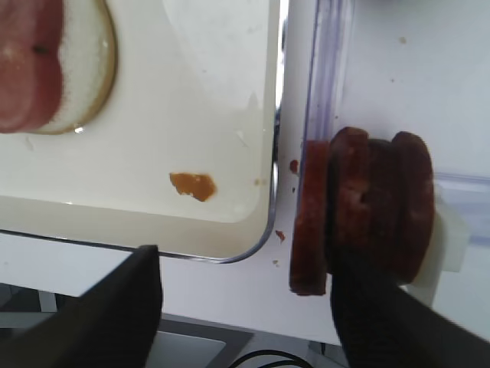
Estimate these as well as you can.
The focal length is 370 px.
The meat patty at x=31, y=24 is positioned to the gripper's left.
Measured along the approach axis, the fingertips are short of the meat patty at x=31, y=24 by 7.8cm.
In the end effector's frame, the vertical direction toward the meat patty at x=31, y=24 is up.
